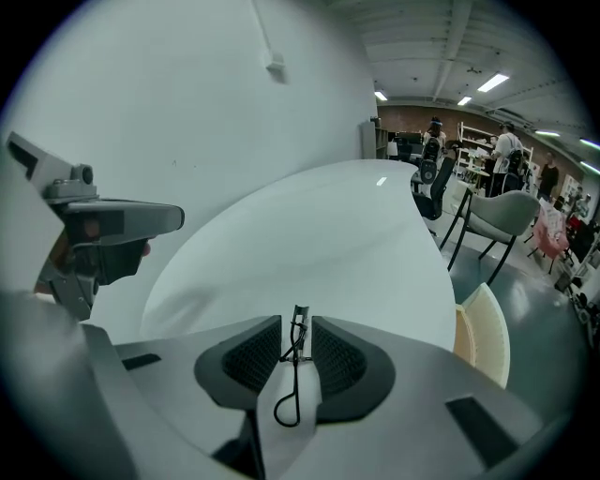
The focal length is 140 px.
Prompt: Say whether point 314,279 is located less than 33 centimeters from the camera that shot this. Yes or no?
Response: yes

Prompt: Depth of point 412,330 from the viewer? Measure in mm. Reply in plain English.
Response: Point 412,330 sits 104 millimeters from the camera.

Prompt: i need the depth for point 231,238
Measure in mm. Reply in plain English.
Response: Along the camera's viewing axis, point 231,238 is 304 millimeters out.

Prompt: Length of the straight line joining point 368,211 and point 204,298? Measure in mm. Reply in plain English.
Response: distance from point 368,211 to point 204,298 is roughly 344 millimeters

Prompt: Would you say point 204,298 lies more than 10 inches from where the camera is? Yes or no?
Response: no

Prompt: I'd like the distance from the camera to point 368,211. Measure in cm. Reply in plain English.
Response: The z-distance from the camera to point 368,211 is 27.8 centimeters.

